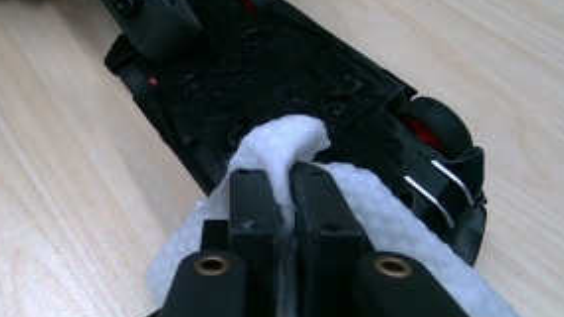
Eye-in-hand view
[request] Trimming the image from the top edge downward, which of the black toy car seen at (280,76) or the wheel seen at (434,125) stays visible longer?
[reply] The wheel.
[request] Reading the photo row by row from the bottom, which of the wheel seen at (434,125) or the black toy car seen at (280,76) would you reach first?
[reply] The wheel.
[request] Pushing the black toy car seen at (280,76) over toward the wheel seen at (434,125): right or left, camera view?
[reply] Right.
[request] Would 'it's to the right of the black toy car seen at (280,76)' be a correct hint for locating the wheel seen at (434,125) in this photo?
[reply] Yes.
